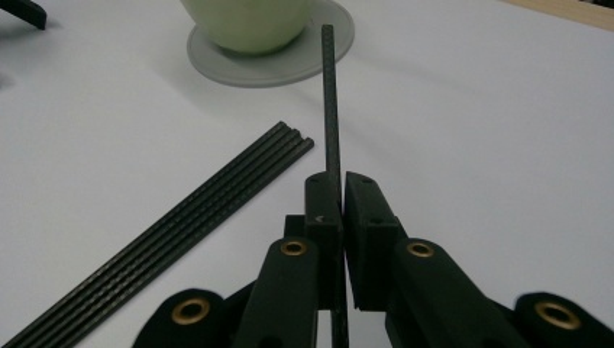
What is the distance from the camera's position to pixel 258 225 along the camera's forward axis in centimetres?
18.8

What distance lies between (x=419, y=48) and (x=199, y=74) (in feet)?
0.645

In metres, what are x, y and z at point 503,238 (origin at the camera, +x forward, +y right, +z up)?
(0.173, 0.109, -0.036)

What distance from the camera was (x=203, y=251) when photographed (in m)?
0.181

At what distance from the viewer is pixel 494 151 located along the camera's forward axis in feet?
0.681

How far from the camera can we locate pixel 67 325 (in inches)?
6.30

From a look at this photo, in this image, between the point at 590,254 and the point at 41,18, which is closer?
the point at 590,254

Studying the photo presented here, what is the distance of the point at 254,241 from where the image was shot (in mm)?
182

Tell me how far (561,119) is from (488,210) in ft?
0.331

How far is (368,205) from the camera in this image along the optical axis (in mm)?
82

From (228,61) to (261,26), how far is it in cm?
5.3

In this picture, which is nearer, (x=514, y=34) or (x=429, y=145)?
(x=429, y=145)

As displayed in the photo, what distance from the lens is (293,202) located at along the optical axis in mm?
195

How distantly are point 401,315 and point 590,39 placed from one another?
1.099ft

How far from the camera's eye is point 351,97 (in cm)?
24.6

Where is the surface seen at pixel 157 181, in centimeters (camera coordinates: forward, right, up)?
(21.2, -10.1, -0.6)

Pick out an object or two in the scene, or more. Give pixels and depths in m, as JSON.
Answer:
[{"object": "grey saucer", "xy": [290, 65], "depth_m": 0.267}, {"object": "pale green bowl", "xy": [248, 19], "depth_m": 0.229}, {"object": "thin black rod", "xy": [329, 94], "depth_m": 0.134}]

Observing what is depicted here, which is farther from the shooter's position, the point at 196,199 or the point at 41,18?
the point at 41,18
